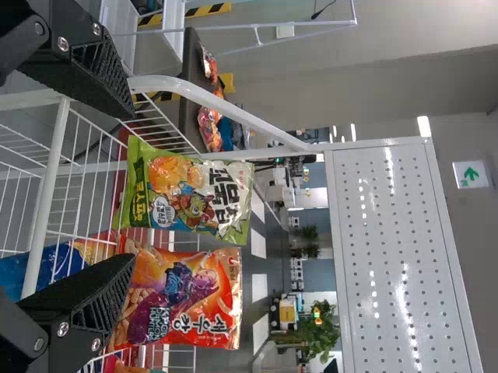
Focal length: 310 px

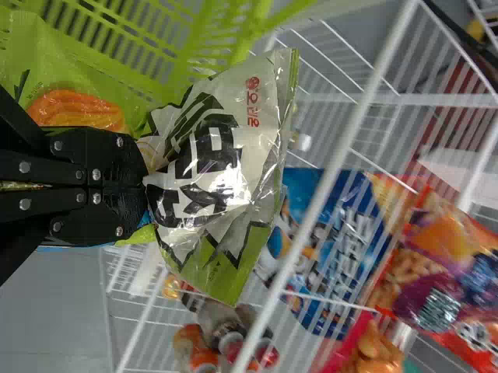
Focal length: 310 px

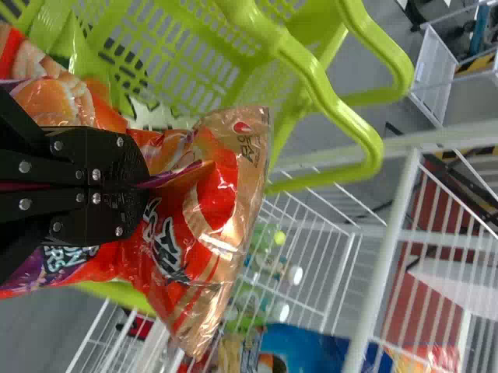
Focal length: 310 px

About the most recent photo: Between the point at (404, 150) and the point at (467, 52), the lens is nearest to the point at (404, 150).
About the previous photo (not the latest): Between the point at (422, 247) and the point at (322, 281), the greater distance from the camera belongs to the point at (322, 281).
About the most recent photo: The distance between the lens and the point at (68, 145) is 0.114 metres.
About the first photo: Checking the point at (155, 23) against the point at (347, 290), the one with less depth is the point at (347, 290).
